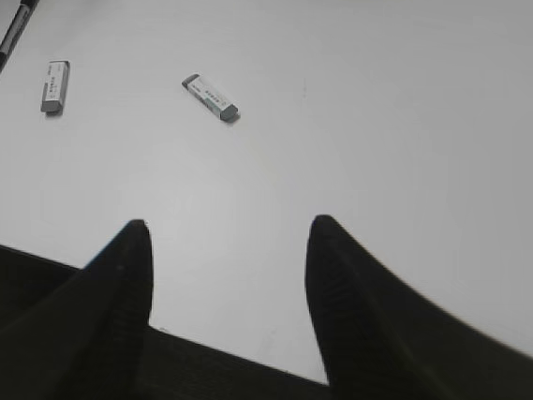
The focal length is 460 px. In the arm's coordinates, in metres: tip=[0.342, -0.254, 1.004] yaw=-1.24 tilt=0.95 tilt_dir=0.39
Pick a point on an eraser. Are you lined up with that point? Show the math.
Eraser: at (57, 77)
Going straight down, the gripper lands at: (252, 357)
Error right in the image ≈ -0.171 m
Error up in the image ≈ 0.241 m
Image right, in the arm's axes = (cos(yaw), sin(yaw)) = (cos(-1.24), sin(-1.24)) = (0.325, -0.946)
Image up, in the arm's axes = (-sin(yaw), cos(yaw)) = (0.946, 0.325)
Move = error right × image right + error up × image up = -0.171 × (0.325, -0.946) + 0.241 × (0.946, 0.325) = (0.172, 0.240) m
Target = tip + move = (0.342, -0.254) + (0.172, 0.240) = (0.514, -0.014) m
Length of the move = √(0.172² + 0.240²) = 0.295 m
Lined up (within 0.02 m)? 0.295 ≥ 0.02, so no
